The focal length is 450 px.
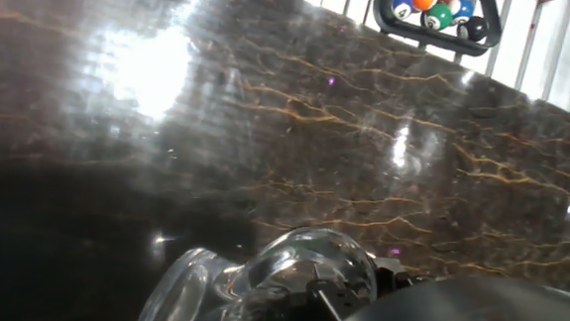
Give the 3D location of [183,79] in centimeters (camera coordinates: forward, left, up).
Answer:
(35.8, 8.0, 6.4)

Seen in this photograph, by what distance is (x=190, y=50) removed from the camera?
14.07 inches

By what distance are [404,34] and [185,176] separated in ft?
0.81

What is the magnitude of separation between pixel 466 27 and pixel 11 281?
45.3 cm

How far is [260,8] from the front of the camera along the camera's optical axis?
0.38 m

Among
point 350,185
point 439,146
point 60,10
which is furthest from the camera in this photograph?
point 439,146

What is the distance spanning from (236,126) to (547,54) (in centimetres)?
36.9

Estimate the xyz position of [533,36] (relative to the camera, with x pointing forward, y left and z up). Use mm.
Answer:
(499, -272, 136)

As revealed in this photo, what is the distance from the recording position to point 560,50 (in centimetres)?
51.6

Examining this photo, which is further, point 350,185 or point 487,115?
point 487,115

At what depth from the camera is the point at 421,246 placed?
46.4 centimetres

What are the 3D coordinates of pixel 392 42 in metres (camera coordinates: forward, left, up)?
(0.427, -0.101, 0.111)

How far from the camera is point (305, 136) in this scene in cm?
40.3

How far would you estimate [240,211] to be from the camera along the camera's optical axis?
38.6 centimetres

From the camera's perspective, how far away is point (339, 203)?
0.42 metres

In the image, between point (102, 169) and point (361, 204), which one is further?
point (361, 204)

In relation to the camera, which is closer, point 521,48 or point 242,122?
point 242,122

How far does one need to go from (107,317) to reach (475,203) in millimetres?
377

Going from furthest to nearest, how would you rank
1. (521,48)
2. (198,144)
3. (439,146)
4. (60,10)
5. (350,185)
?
(521,48) → (439,146) → (350,185) → (198,144) → (60,10)

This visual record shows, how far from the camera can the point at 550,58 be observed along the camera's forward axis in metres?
0.51

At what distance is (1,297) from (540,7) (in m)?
0.58

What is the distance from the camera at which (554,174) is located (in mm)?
525

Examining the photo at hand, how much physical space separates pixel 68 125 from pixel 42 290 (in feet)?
0.41
